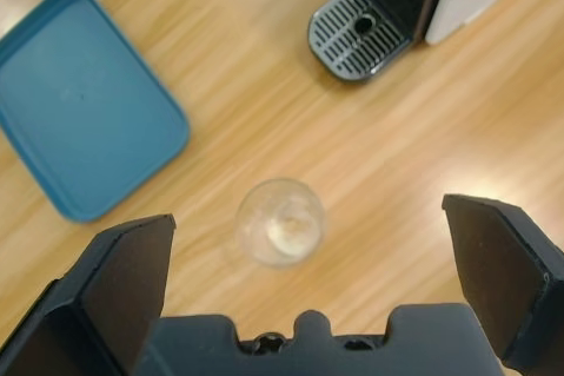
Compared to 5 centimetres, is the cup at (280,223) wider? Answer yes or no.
Yes
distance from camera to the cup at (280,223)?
Looks like 35.7 centimetres.
